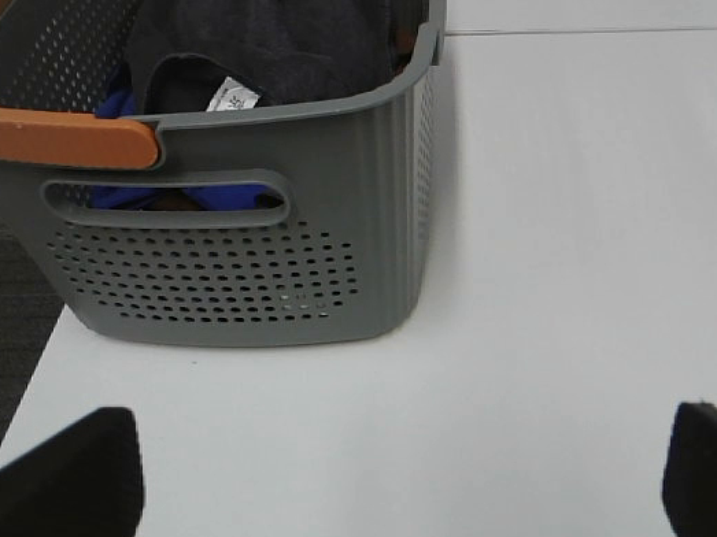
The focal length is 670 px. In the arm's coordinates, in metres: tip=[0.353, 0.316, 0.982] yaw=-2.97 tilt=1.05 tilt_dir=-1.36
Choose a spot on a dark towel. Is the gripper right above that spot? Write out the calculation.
Dark towel: at (262, 39)
Going straight down, the gripper lands: below the picture
Offset right in the picture ≈ -0.112 m
Offset up in the picture ≈ 0.403 m
Picture right, in the arm's axes = (cos(yaw), sin(yaw)) = (cos(-2.97), sin(-2.97)) = (-0.985, -0.171)
Picture up, in the arm's axes = (-sin(yaw), cos(yaw)) = (0.171, -0.985)
Move = offset right × picture right + offset up × picture up = -0.112 × (-0.985, -0.171) + 0.403 × (0.171, -0.985) = (0.179, -0.378) m
Goal = tip + move = (0.353, 0.316) + (0.179, -0.378) = (0.532, -0.062) m
Distance to move = √(0.179² + (-0.378)²) = 0.418 m
Lined up (within 0.02 m)? 0.418 ≥ 0.02, so no
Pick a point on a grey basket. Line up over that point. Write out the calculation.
Grey basket: at (243, 252)
Going straight down, the gripper lands: below the picture
Offset right in the picture ≈ -0.092 m
Offset up in the picture ≈ 0.188 m
Picture right, in the arm's axes = (cos(yaw), sin(yaw)) = (cos(-2.97), sin(-2.97)) = (-0.985, -0.171)
Picture up, in the arm's axes = (-sin(yaw), cos(yaw)) = (0.171, -0.985)
Move = offset right × picture right + offset up × picture up = -0.092 × (-0.985, -0.171) + 0.188 × (0.171, -0.985) = (0.123, -0.169) m
Goal = tip + move = (0.353, 0.316) + (0.123, -0.169) = (0.476, 0.147) m
Distance to move = √(0.123² + (-0.169)²) = 0.209 m
Lined up before the move (within 0.02 m)? 0.209 ≥ 0.02, so no
